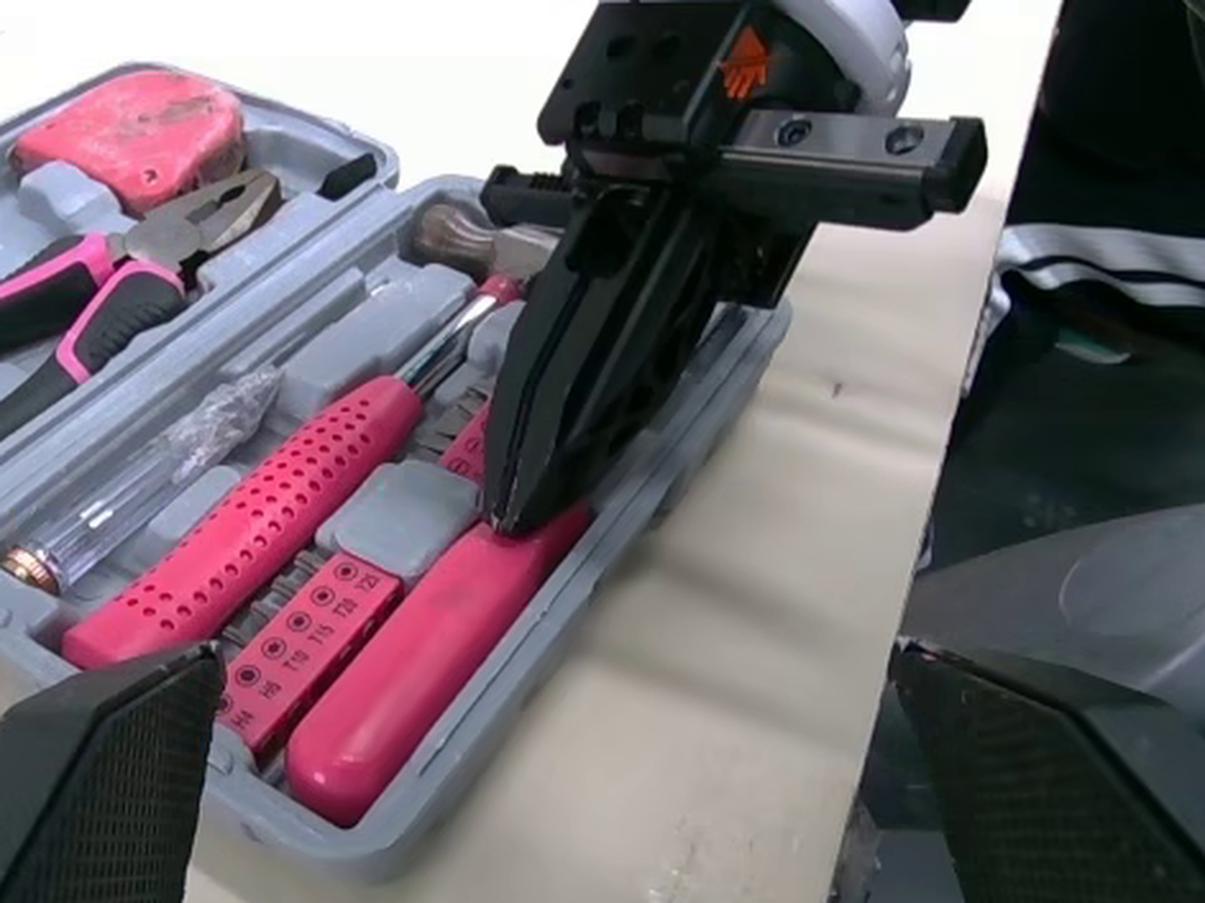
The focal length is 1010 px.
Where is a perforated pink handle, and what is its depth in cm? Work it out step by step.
Position in the image: (269, 525)
Endpoints: (219, 501), (280, 570)
Apparent span = √((280 − 219)² + (570 − 501)²) = 92 px
Physical span ≈ 2.0 cm
Depth = focal length × physical span ÷ apparent span = 1010 × 2.0 ÷ 92 = 22.0 cm
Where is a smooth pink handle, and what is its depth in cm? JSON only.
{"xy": [425, 651], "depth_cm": 18.6}
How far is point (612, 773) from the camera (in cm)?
18.5
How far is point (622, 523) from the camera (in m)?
0.209
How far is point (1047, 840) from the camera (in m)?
0.077
